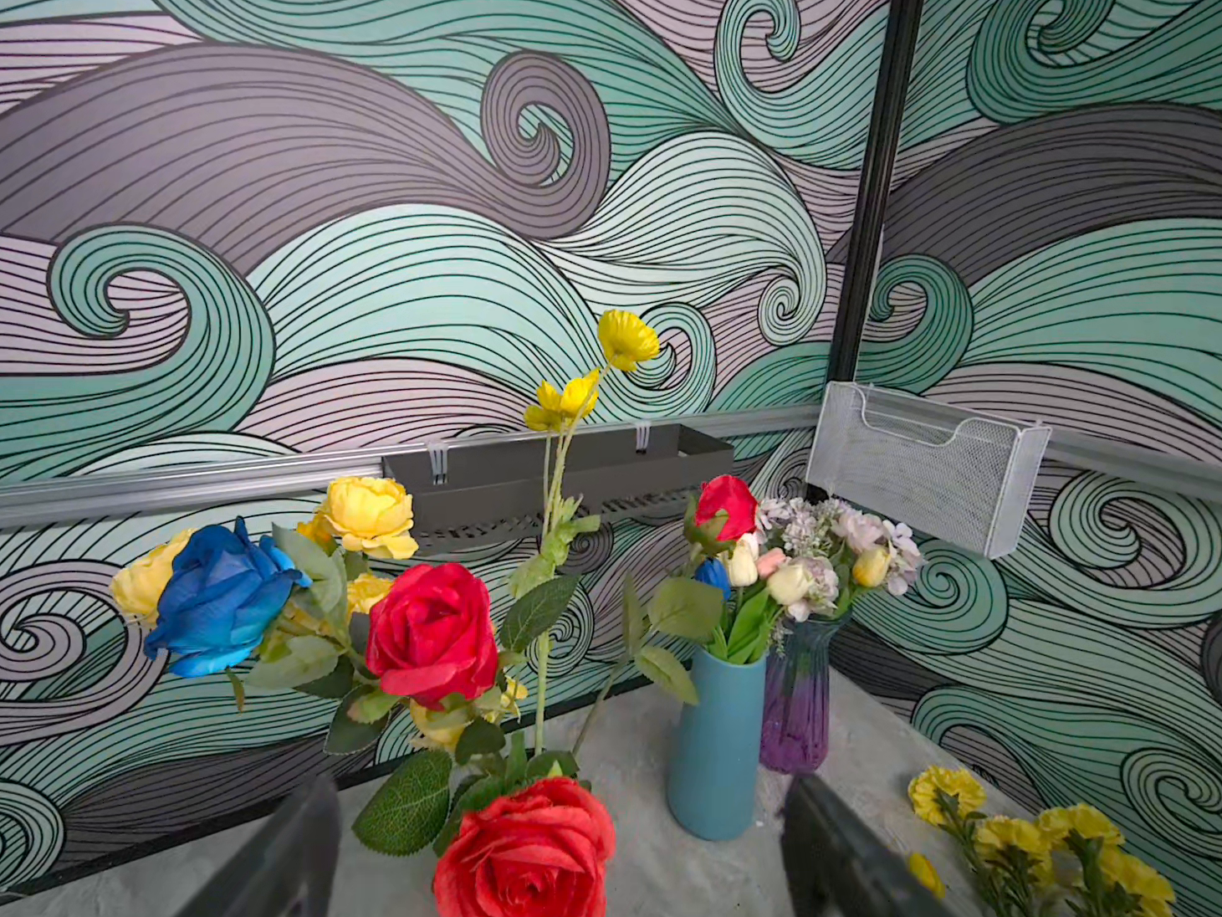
Ignore everything else; how wide is the blue vase seen at column 713, row 746? A rough figure will do. Use a full sentence.

The physical width of the blue vase seen at column 713, row 746 comes out to 0.09 m.

Which sits in front relative to the camera, the blue vase seen at column 713, row 746 or the big yellow rose seen at column 366, row 509? Use a full sentence.

Out of the blue vase seen at column 713, row 746 and the big yellow rose seen at column 366, row 509, closest to the camera is the big yellow rose.

